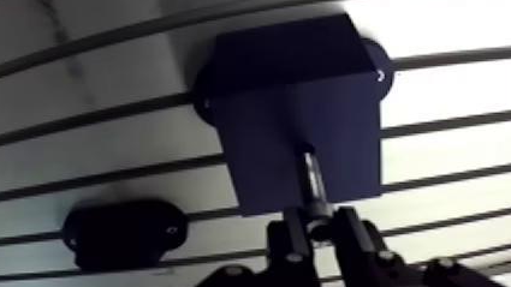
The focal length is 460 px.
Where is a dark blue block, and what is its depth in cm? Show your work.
Position in the image: (296, 106)
Endpoints: (214, 127), (380, 102)
Span in the image = √((380 - 214)² + (127 - 102)²) = 168 px
Real span ≈ 7.5 cm
Depth = focal length × real span / span in the image = 460 × 7.5 / 168 = 20.5 cm
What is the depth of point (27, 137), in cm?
29.8
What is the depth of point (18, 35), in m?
0.24
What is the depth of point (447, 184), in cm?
32.1
